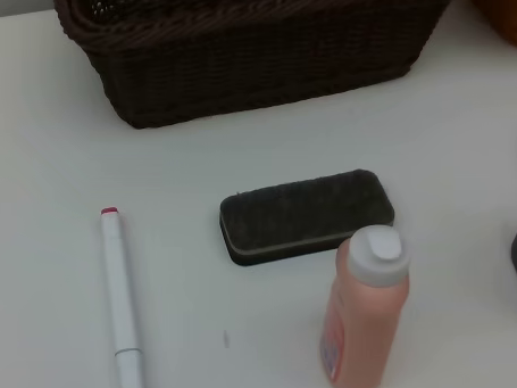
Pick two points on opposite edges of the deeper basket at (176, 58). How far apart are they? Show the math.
Real size ≈ 25.2 cm
Edge pixels: (88, 56), (417, 56)
Apparent size = 417 - 88 = 329 px
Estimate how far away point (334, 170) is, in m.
0.500
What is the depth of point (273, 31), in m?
0.477
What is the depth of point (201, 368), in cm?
40.8
